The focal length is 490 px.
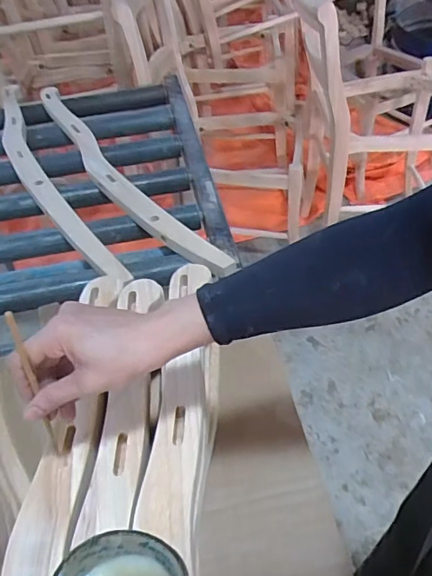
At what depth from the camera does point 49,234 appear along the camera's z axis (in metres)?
1.03

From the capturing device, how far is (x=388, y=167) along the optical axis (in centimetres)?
212.4

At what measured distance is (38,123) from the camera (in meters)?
1.41

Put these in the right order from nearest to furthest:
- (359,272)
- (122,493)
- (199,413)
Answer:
1. (359,272)
2. (122,493)
3. (199,413)

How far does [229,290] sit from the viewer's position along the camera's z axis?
39.0 cm

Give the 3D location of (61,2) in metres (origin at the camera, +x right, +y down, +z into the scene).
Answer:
(-0.692, -1.279, 2.254)

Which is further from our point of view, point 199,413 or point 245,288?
point 199,413

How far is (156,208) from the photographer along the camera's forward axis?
99.8 centimetres

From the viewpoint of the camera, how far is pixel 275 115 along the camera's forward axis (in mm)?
1917

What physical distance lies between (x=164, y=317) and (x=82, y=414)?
0.558ft

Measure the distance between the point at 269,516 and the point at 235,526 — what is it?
0.04 metres

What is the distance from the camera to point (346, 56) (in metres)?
2.11

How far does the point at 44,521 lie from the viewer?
1.416ft

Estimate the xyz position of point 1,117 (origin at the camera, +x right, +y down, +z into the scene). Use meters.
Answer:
(-0.592, -0.469, 1.386)

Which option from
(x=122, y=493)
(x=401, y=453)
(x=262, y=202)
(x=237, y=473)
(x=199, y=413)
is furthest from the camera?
(x=262, y=202)

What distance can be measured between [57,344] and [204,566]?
346 mm

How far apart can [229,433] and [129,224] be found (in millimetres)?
531

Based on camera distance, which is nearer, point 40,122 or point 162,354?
point 162,354

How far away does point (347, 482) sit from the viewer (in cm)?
133.9

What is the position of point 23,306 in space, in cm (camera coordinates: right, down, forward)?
(-36.5, 3.5, 94.8)

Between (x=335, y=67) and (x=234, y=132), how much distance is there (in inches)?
26.44

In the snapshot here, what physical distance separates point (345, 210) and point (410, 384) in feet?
2.00

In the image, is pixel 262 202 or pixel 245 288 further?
pixel 262 202
